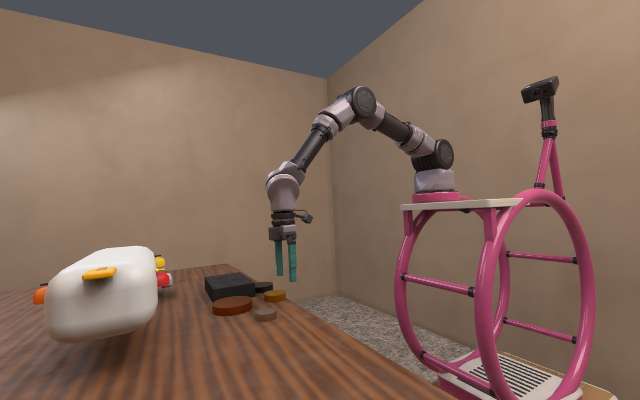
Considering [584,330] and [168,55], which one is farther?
[168,55]

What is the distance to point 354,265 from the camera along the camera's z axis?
3145mm

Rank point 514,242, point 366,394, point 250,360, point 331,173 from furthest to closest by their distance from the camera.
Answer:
1. point 331,173
2. point 514,242
3. point 250,360
4. point 366,394

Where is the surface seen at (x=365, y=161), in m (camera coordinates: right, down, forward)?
(0.460, -0.389, 2.946)

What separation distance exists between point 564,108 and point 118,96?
124.97 inches

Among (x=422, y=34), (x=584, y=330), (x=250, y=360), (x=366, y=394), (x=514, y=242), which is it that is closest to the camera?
(x=366, y=394)

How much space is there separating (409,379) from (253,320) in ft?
1.372

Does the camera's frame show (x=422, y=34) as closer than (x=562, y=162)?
No

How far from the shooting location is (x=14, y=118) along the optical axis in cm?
215.7

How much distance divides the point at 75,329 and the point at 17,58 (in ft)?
9.357

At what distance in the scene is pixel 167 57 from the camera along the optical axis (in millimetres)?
2693

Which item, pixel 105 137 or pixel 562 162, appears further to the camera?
pixel 105 137

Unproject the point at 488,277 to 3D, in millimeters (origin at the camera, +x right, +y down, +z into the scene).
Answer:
(502, 231, 868)

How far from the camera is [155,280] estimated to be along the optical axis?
21.39 inches

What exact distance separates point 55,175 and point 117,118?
2.095 feet

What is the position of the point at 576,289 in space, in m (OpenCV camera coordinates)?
(1.315, 0.459, 1.493)

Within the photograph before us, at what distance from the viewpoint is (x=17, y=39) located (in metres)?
2.190

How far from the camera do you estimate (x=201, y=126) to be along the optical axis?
110.45 inches

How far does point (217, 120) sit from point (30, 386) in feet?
8.837

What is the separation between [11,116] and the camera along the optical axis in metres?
2.149

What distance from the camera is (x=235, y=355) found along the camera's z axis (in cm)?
55.5

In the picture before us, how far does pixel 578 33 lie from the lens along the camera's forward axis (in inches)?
57.67

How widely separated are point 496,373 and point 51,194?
2.976m
